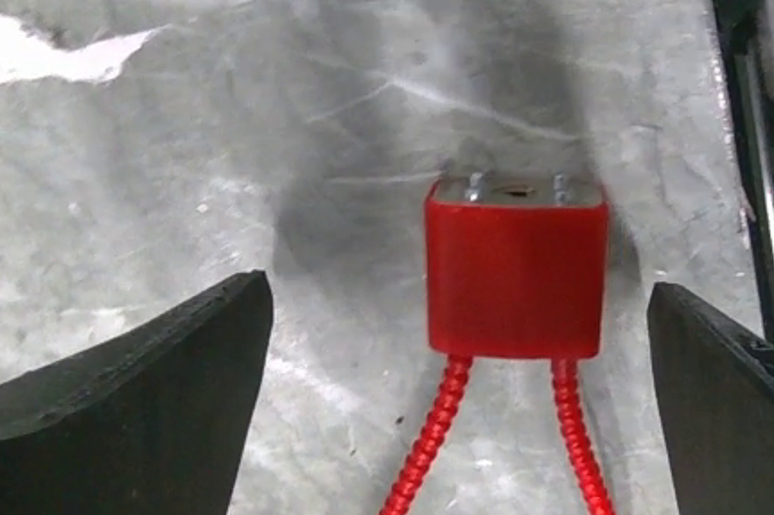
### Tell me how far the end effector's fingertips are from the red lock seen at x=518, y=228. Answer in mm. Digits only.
21

